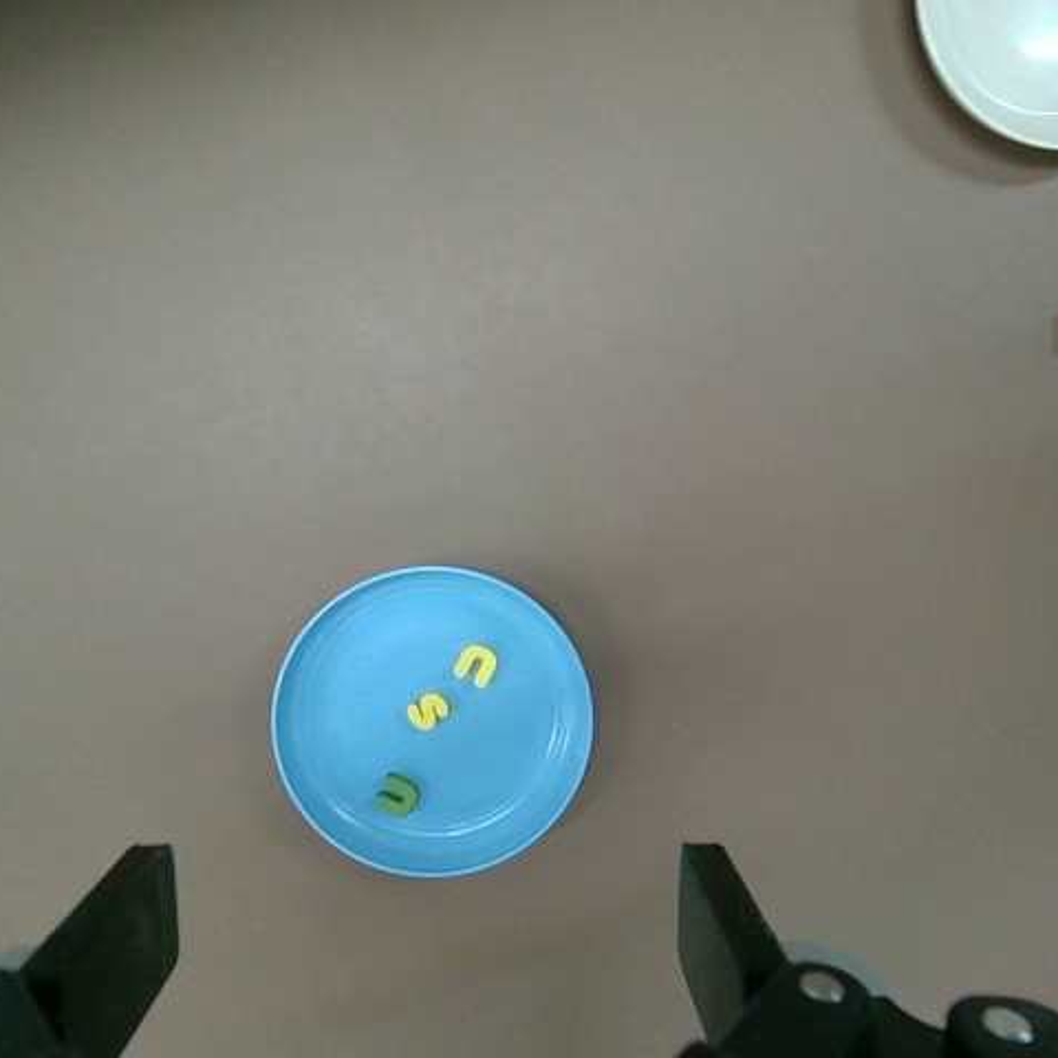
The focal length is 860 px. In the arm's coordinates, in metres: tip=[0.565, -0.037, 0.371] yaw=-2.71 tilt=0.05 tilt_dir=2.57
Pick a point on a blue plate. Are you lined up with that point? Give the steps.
Blue plate: pixel (494, 770)
Where the gripper would land: (453, 560)
Gap right in the image ≈ 0.023 m
Gap up in the image ≈ -0.136 m
Image right, in the arm's axes = (cos(yaw), sin(yaw)) = (cos(-2.71), sin(-2.71)) = (-0.908, -0.418)
Image up, in the arm's axes = (-sin(yaw), cos(yaw)) = (0.418, -0.908)
Move = gap right * image right + gap up * image up = 0.023 * (-0.908, -0.418) + (-0.136) * (0.418, -0.908) = (-0.078, 0.114) m
Goal = tip + move = (0.565, -0.037) + (-0.078, 0.114) = (0.487, 0.077) m
Distance to move = sqrt((-0.078)^2 + 0.114^2) = 0.138 m
Lined up (within 0.02 m)? 0.138 >= 0.02, so no
